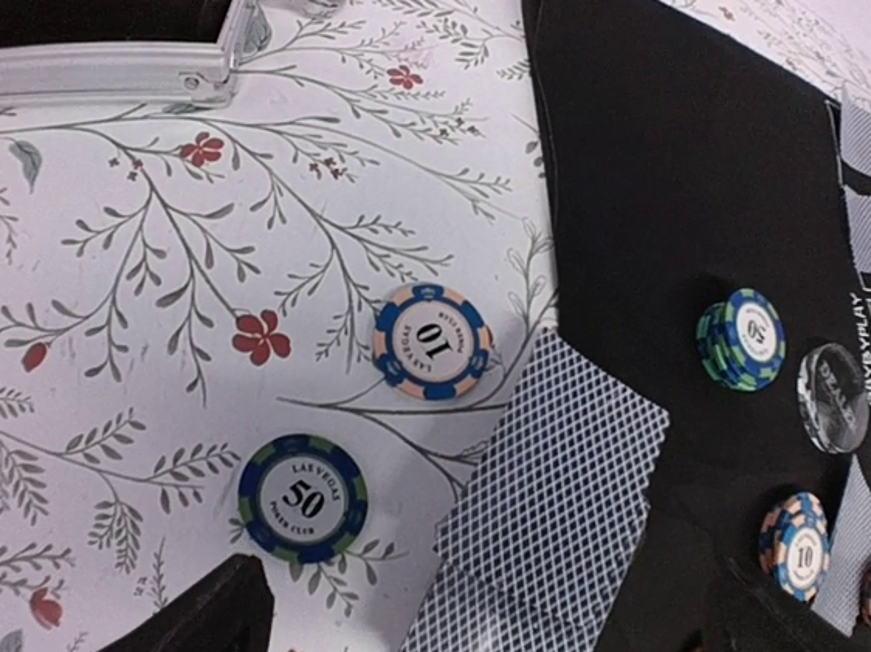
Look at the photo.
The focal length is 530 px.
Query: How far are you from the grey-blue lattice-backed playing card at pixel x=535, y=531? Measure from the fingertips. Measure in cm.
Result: 6.7 centimeters
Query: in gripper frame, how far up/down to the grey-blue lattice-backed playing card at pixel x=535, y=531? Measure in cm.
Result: down 4.0 centimeters
